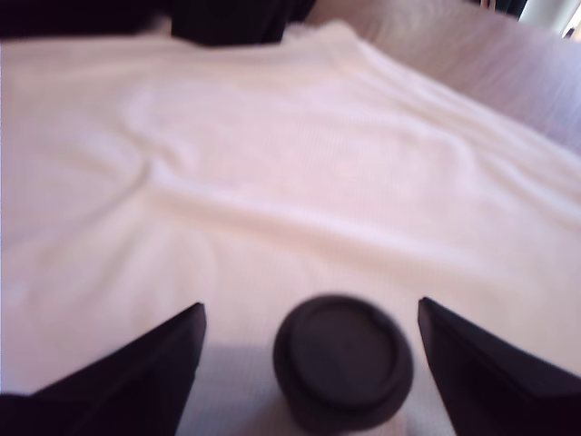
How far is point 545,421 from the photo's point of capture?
0.073m

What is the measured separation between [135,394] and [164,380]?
1.3 cm

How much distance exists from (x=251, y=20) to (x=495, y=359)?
35.3cm

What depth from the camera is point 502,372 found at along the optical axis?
0.085 meters

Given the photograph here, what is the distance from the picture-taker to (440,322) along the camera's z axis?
112mm

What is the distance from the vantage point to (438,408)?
17.8cm

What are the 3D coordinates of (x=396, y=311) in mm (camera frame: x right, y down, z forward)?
(52, 48, 207)

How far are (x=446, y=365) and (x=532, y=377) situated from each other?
30 millimetres

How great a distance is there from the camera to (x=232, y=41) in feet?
1.198

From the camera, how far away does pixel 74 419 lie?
0.071m

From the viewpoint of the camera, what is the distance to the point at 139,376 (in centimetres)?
9.1

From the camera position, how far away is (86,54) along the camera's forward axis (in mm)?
322

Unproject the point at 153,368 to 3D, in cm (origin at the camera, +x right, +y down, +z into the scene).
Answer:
(-3.3, 3.6, 9.7)

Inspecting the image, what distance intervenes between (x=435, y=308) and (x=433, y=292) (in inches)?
3.97
